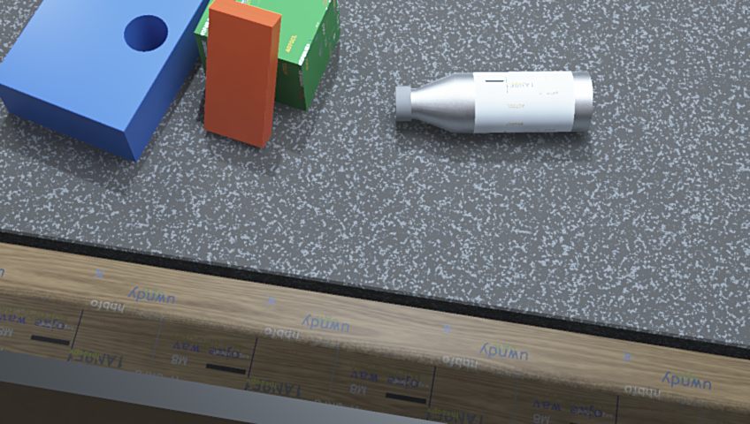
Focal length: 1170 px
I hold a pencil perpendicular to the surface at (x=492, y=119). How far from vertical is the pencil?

65 degrees

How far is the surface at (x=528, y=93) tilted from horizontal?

13 degrees

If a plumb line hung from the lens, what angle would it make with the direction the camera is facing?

25 degrees

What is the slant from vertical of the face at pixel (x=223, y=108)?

24 degrees

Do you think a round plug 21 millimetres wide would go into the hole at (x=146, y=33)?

yes

